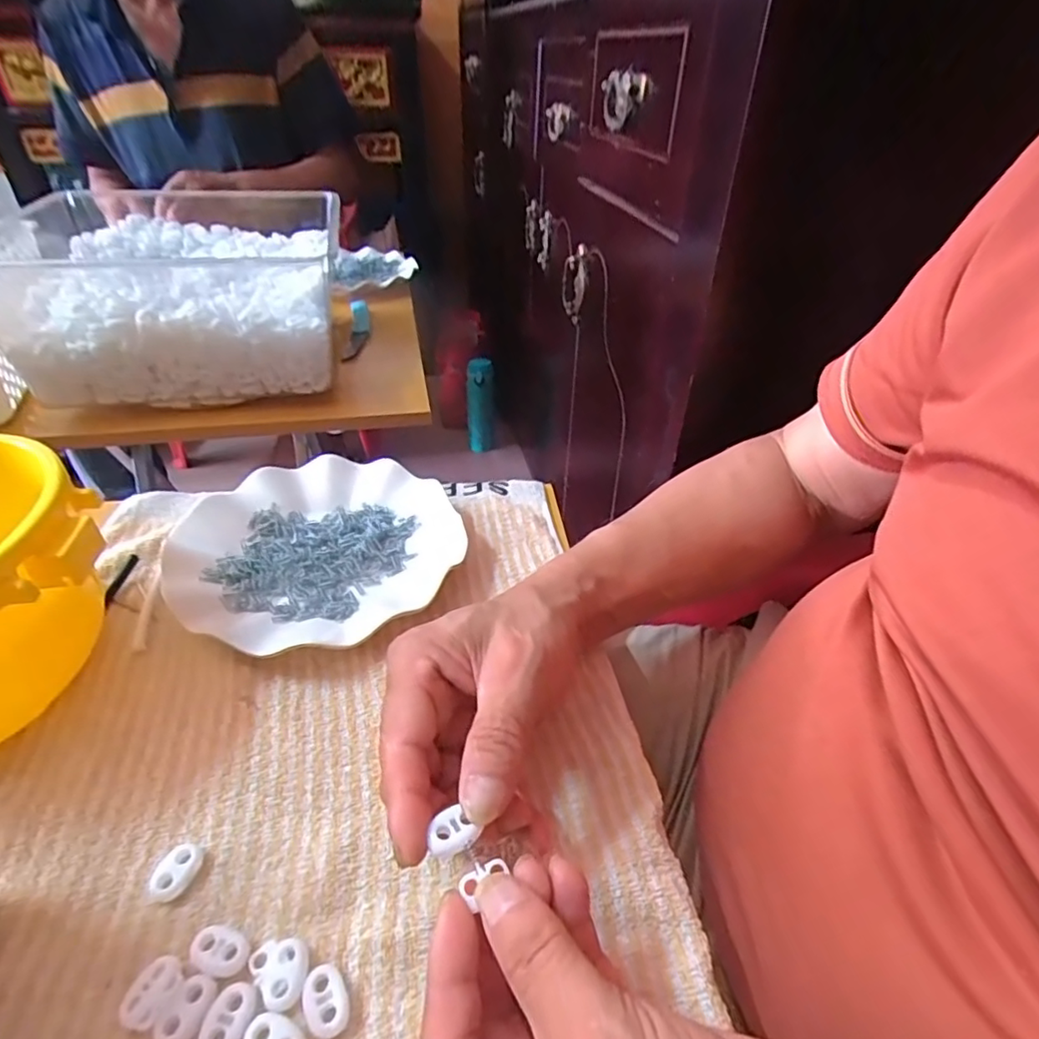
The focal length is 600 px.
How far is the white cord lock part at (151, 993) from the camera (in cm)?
21.9
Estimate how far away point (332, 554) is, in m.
0.390
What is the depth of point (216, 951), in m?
0.228
